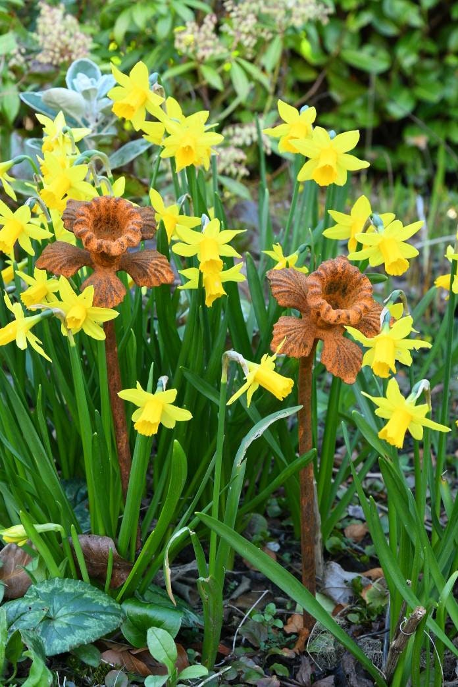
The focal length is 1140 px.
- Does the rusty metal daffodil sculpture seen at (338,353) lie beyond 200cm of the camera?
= No.
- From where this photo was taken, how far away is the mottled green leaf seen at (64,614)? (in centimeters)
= 103.2
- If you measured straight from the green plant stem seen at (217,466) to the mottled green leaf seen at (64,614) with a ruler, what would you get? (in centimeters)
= 19.7
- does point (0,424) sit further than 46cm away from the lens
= Yes.
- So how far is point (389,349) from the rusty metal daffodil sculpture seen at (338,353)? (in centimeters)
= 4.6
